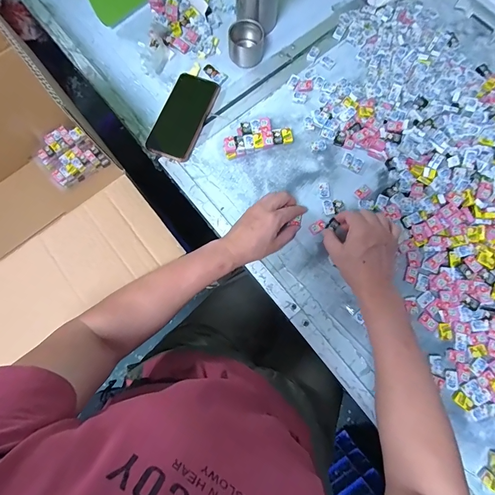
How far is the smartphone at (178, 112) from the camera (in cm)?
58.2
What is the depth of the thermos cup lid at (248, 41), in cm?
58.7
